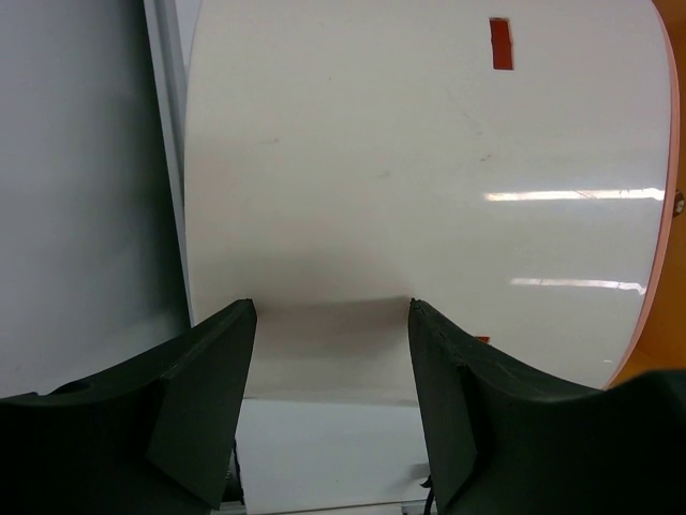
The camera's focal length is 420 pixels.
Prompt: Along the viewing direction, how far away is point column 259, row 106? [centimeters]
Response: 13.9

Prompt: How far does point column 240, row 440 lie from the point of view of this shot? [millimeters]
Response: 424

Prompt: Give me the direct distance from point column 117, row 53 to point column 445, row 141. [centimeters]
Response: 38.4

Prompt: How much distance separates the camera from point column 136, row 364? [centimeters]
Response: 9.0

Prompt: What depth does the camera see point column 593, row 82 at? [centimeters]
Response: 14.1

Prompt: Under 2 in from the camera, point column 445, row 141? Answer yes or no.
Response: no

